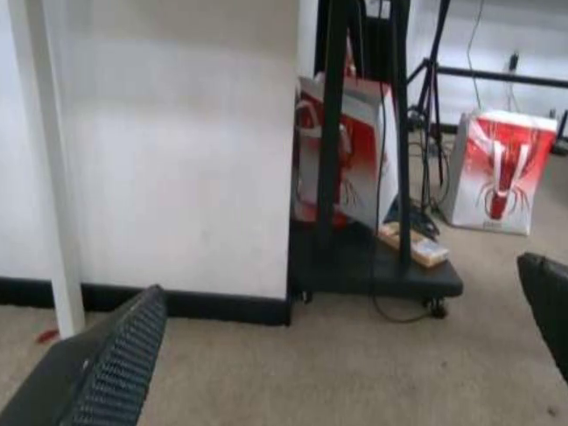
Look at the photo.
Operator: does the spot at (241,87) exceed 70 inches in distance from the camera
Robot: no
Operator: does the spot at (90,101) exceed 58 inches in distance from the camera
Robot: no
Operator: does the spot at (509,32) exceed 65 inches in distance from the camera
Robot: yes
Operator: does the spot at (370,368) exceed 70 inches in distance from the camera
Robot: no
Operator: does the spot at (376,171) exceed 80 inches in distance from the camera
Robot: no
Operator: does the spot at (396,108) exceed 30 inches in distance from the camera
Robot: yes
